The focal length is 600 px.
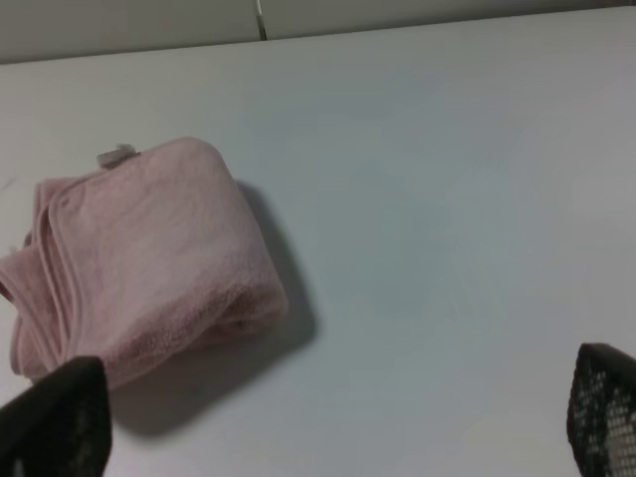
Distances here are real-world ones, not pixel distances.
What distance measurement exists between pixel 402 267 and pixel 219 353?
0.15m

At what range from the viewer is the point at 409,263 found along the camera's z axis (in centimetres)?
46.8

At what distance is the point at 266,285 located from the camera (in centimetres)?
41.5

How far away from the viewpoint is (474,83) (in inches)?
23.90

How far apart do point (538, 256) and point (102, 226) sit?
0.33 m

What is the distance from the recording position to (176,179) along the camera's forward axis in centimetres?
46.2

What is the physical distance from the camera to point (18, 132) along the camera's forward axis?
62.2cm

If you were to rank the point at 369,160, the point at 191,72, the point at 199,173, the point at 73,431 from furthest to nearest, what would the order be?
the point at 191,72 → the point at 369,160 → the point at 199,173 → the point at 73,431

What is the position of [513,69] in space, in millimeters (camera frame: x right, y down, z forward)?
(195, -172, 618)

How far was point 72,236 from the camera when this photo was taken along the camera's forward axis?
17.50 inches

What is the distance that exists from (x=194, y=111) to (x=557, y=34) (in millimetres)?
396

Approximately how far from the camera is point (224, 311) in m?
0.41

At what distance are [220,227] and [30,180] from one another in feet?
0.81

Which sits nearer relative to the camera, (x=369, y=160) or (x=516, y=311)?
(x=516, y=311)

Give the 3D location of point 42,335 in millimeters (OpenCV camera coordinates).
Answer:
(-196, 68, 425)

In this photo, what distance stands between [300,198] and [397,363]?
177 millimetres

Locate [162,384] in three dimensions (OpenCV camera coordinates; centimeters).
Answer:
(-11.1, 10.2, 42.2)

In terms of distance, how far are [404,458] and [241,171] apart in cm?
29.5

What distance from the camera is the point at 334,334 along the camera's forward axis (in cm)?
43.5

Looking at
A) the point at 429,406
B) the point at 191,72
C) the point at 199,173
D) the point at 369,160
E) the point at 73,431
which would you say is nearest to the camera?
the point at 73,431

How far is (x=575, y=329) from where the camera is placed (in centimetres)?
41.8

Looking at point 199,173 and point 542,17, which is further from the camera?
point 542,17
